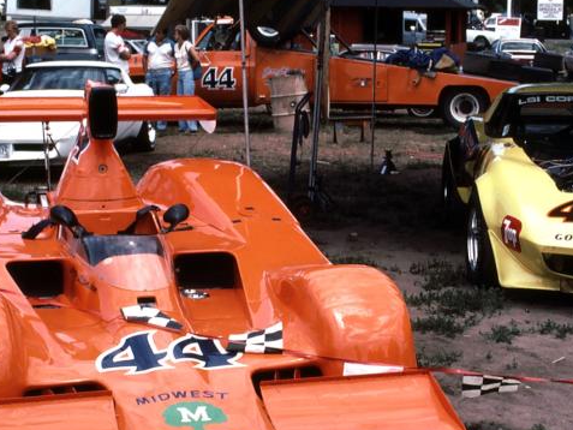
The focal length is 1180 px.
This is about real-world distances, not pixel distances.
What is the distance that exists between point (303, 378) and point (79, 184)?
234 centimetres

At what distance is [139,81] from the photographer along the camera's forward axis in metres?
22.4

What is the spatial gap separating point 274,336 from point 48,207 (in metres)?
2.40

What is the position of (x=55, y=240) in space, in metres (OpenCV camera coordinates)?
(-1.33, 0.15, 6.85)

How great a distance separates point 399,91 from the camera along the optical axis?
67.9 ft

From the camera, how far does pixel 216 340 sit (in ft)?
18.7

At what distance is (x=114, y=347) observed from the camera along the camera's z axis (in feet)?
18.4

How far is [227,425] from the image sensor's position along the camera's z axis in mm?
5023

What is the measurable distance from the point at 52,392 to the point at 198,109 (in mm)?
2404

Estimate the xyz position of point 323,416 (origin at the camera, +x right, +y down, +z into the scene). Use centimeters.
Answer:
(16, 88, 511)

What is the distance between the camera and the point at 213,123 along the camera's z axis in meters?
7.44

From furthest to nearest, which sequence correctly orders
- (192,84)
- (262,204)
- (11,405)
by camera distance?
(192,84) > (262,204) > (11,405)

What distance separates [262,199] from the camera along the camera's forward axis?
7.53 metres

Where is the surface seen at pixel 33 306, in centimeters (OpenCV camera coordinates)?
(-131, 48, 613)

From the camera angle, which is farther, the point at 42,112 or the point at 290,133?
the point at 290,133

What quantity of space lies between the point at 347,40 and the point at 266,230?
23.3 meters

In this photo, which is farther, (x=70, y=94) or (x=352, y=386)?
(x=70, y=94)

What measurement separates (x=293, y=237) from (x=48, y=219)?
1.43 meters

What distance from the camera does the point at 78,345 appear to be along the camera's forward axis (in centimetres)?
566

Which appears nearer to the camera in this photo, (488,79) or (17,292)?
(17,292)

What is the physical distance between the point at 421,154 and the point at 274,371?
11.6m

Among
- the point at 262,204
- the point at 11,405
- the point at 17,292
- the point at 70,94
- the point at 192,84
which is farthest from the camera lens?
the point at 192,84

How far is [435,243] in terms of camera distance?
10.7 metres
